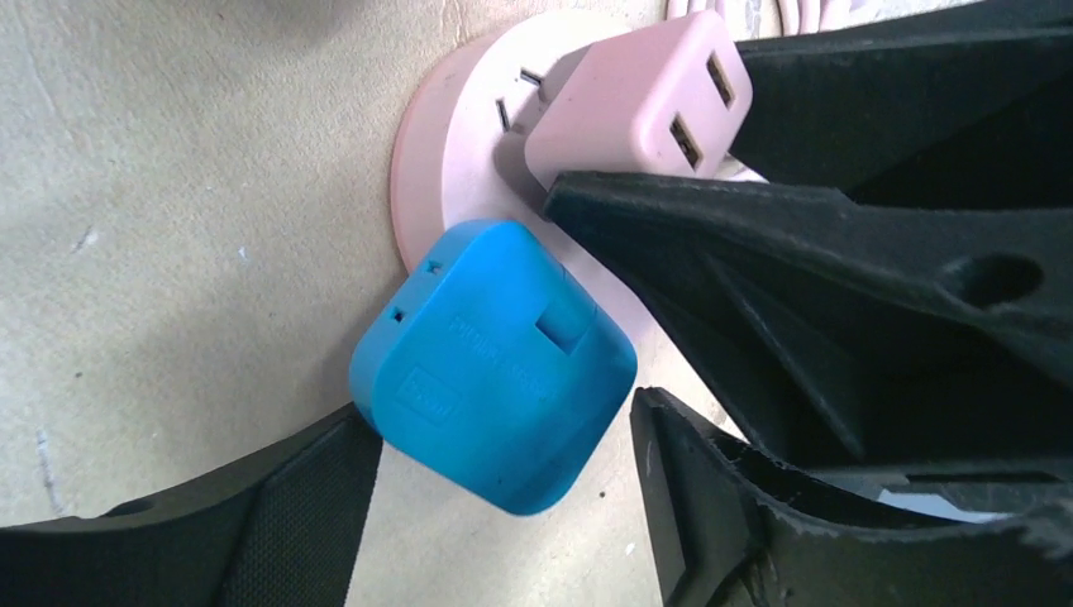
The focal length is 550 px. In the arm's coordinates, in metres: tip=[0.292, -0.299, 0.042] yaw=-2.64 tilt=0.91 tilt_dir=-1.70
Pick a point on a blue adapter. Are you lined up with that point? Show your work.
Blue adapter: at (494, 363)
Where the gripper would land if lowered vertically: (515, 397)
Gap right in the picture ≈ -0.021 m
Gap up in the picture ≈ 0.017 m
Picture right, in the arm's axes = (cos(yaw), sin(yaw)) = (cos(-2.64), sin(-2.64)) = (-0.877, -0.481)
Picture up, in the arm's axes = (-sin(yaw), cos(yaw)) = (0.481, -0.877)
Move = gap right × picture right + gap up × picture up = -0.021 × (-0.877, -0.481) + 0.017 × (0.481, -0.877) = (0.027, -0.005) m
Target = tip + move = (0.292, -0.299) + (0.027, -0.005) = (0.319, -0.304) m
Length of the move = √(0.027² + (-0.005)²) = 0.027 m
Lined up (within 0.02 m)? 0.027 ≥ 0.02, so no
